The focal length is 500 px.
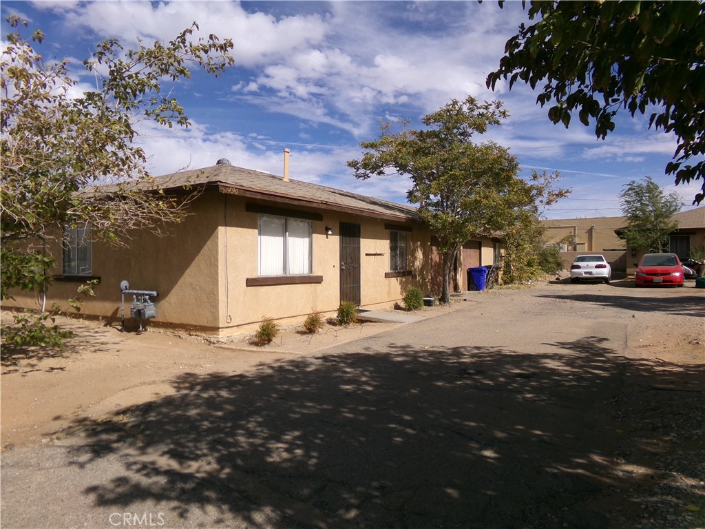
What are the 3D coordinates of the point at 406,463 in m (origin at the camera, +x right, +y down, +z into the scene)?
(0.44, 1.62, 4.07)

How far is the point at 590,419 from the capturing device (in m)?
5.03

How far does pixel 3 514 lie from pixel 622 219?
57.7 meters

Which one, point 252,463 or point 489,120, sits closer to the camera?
point 252,463

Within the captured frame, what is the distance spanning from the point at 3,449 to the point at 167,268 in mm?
5418

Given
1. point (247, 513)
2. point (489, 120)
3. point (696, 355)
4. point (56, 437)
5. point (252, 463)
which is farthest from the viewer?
point (489, 120)

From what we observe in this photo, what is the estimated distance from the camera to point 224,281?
9.01 metres

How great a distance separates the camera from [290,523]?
3238mm

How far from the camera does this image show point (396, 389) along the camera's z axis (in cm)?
618

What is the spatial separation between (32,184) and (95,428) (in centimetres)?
335

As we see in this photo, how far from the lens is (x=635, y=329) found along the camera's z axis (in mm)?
10430

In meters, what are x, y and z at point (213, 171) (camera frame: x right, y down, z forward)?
(-2.94, -1.97, 10.53)

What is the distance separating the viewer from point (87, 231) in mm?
10492

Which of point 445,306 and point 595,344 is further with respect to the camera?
point 445,306

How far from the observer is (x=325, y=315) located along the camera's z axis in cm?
1178

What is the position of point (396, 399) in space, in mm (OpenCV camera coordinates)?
(507, 1561, 5773)

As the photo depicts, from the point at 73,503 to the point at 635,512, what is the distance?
3832 millimetres

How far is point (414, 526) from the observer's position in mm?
3170

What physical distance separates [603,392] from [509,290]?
16431 mm

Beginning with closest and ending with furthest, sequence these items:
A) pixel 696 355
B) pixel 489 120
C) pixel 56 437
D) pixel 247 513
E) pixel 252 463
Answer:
1. pixel 247 513
2. pixel 252 463
3. pixel 56 437
4. pixel 696 355
5. pixel 489 120

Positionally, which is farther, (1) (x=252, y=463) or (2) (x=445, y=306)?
(2) (x=445, y=306)

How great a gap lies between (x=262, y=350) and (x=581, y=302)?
12.1 m

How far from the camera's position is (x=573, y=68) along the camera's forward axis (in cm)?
411
